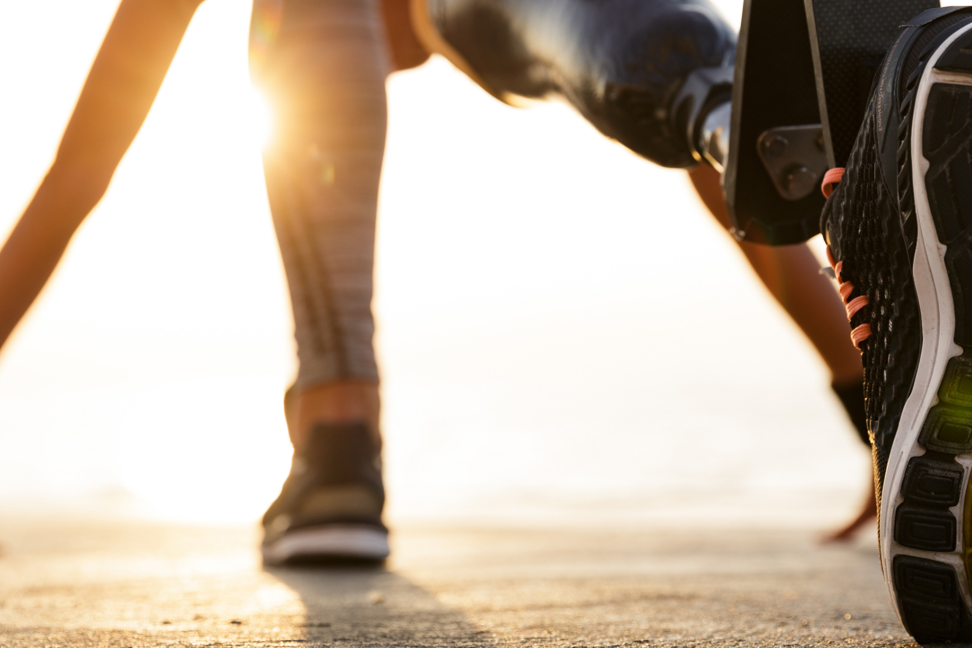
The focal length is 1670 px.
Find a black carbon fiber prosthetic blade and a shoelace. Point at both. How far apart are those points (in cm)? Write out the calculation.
Black carbon fiber prosthetic blade: pixel (813, 50), depth ≈ 79.1 cm
Shoelace: pixel (838, 268), depth ≈ 79.0 cm
Difference across the image ≈ 10.4 cm
Depth difference = 79.1 - 79.0 = 0.1 cm
Straight-line distance = √(difference across the image² + depth difference²) = √(10.4² + 0.1²) = 10.4 cm
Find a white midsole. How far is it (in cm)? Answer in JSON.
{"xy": [946, 323], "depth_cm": 71.0}
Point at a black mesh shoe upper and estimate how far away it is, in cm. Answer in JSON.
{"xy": [885, 225], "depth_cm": 73.8}
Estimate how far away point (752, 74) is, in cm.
82.9
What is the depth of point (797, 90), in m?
0.84
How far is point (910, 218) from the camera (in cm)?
71.8
